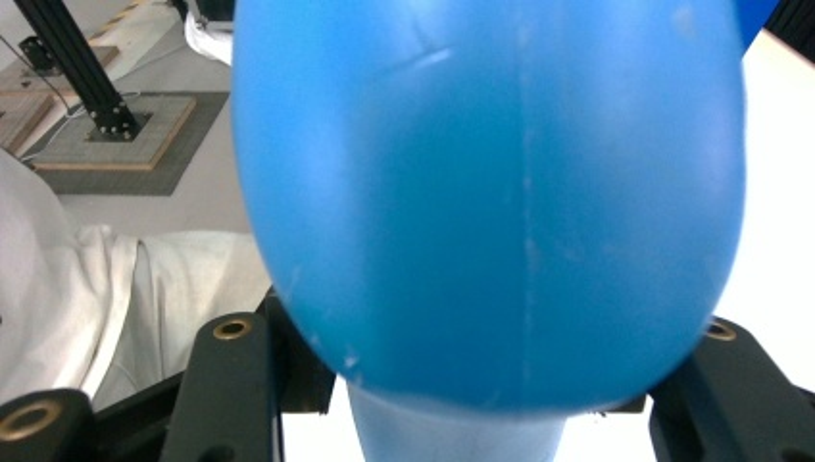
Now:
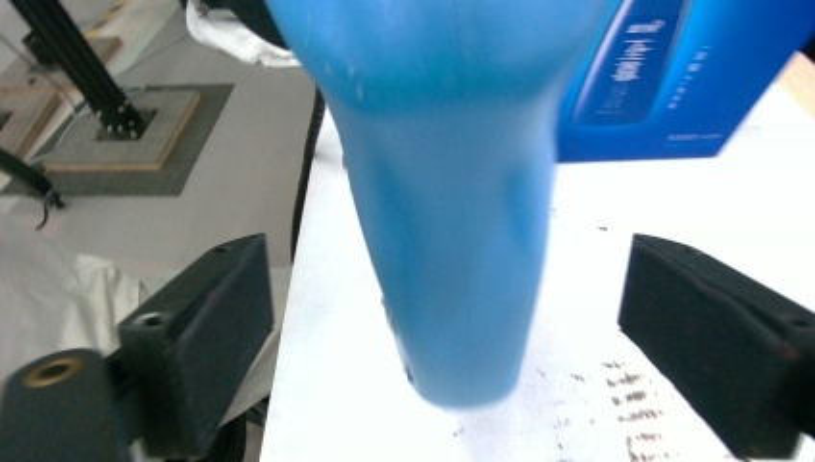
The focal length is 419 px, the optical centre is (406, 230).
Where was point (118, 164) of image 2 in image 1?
[109, 164]
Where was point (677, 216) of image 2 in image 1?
hidden
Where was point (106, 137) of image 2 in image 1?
[99, 138]
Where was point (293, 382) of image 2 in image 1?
hidden
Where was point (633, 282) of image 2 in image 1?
on the gripper
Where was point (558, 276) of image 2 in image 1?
hidden
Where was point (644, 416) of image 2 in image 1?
hidden
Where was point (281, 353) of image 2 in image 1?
hidden
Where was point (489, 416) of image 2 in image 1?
hidden
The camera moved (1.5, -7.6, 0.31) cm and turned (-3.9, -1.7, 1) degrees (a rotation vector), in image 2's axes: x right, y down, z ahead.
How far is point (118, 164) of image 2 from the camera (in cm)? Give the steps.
In image 1: (109, 164)
Lens distortion: small
With the camera's turn undone = (109, 164) rotated by (3.9, 1.7, -1) degrees = (122, 141)
Parallax in y = 141 - 164 = -23 px
Pixels from centre = 141 - 230 = -89 px
Depth = (focal length · move down - pixels from centre · move ahead) / parallax = (419 · (-7.6) - (-89) · 0.31) / (-23) = (-3184.4 - (-27.59)) / (-23) = -3156.81 / (-23) = 137.3 cm
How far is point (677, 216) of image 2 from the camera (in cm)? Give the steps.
In image 1: hidden, so can't triangulate
Depth by eye ≈ 35.1 cm
